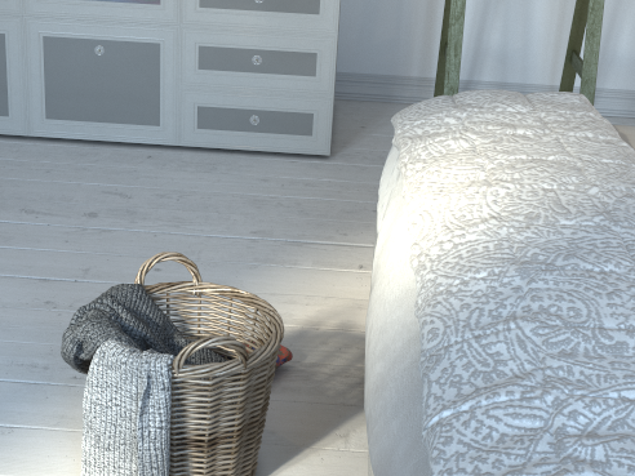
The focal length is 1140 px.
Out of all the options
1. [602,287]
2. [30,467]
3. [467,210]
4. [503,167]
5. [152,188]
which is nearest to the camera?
[602,287]

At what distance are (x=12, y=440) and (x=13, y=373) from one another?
241 mm

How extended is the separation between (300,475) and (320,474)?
1.4 inches

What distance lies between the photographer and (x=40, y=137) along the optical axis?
3.62 metres

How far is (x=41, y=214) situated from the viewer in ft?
9.94

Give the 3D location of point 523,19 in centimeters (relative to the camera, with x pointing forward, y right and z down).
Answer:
(413, 74, -79)

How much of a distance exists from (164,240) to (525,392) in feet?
6.15

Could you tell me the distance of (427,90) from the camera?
13.8ft

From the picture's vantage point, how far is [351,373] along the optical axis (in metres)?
2.35

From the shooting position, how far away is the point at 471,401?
116cm

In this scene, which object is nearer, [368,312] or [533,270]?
[533,270]

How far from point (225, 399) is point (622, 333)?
75 cm

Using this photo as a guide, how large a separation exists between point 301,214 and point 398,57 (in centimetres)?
127

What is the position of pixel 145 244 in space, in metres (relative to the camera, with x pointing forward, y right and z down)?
(2.89, -0.44, 0.02)

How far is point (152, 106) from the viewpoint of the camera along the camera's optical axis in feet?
11.6

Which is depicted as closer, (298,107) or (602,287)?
(602,287)

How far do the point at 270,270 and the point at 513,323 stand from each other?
5.08 feet

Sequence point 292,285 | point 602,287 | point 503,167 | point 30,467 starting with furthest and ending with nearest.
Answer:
point 292,285 > point 30,467 > point 503,167 > point 602,287

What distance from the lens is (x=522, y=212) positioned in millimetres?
1579

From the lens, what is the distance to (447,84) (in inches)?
142

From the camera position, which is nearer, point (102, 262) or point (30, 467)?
point (30, 467)

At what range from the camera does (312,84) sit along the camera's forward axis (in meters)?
3.49

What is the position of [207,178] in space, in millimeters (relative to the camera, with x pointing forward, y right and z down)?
(3359, -325, -175)
